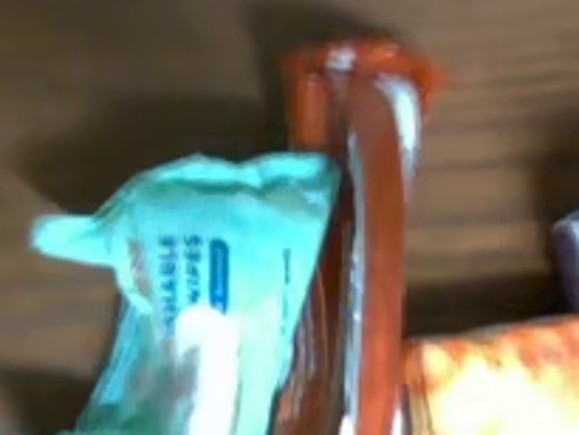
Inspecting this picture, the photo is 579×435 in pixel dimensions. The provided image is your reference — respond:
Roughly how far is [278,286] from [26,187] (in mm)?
79

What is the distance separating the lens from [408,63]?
10.13 inches

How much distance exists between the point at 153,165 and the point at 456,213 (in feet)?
0.300

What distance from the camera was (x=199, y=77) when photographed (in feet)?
0.872

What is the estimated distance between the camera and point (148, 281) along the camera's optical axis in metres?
0.213

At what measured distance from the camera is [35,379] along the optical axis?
243mm

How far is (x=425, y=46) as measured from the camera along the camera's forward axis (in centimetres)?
28.5

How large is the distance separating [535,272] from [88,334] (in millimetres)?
135

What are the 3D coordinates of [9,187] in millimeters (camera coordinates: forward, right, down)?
(248, -77, -8)

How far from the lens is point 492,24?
29.2cm

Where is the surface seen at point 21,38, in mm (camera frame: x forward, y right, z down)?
(255, -75, -50)

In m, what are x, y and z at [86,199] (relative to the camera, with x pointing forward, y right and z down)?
(0.253, -0.057, -0.005)

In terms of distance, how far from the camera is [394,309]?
9.10 inches

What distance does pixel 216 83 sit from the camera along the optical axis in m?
0.267

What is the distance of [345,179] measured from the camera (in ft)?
0.778

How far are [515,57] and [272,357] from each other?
0.132 m

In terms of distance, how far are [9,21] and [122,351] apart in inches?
3.84
